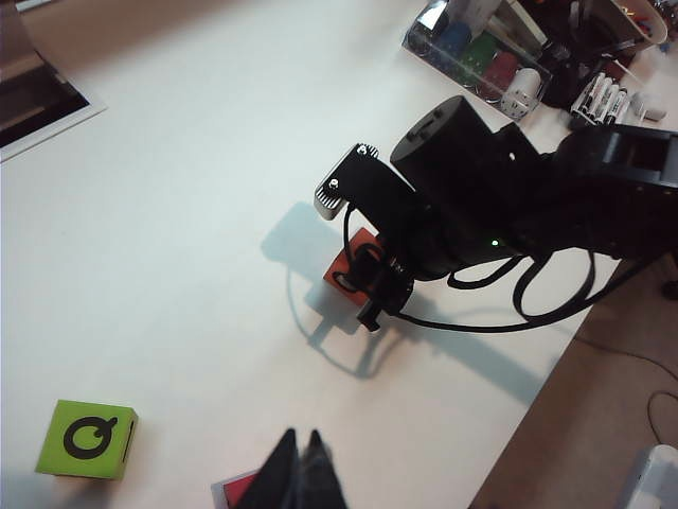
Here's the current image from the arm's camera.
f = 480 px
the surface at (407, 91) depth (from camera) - 66.8 centimetres
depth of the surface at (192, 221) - 49.7 centimetres
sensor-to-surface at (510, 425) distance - 50.1 centimetres
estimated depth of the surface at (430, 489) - 45.2 centimetres
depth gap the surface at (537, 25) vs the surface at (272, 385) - 27.4 centimetres
